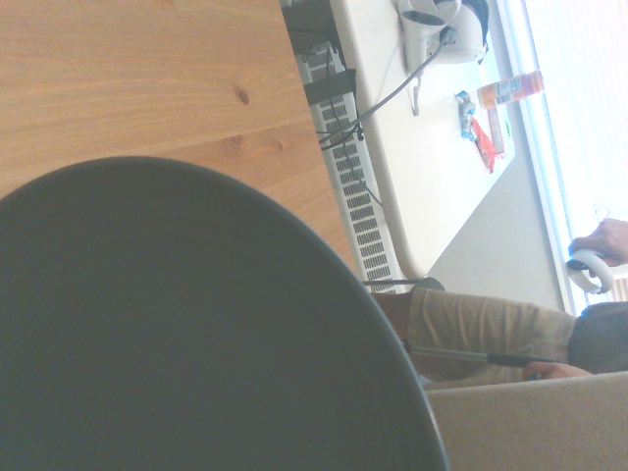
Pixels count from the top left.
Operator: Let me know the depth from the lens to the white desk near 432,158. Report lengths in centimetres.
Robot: Around 95.1 cm
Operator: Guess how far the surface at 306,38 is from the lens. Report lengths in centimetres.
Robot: Around 87.0 cm
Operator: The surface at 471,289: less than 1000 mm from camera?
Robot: No
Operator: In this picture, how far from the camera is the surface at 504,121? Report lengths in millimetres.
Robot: Around 1722 mm
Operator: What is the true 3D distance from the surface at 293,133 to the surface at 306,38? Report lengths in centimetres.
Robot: Around 36.2 cm
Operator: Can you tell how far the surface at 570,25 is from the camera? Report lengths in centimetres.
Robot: Around 193.1 cm
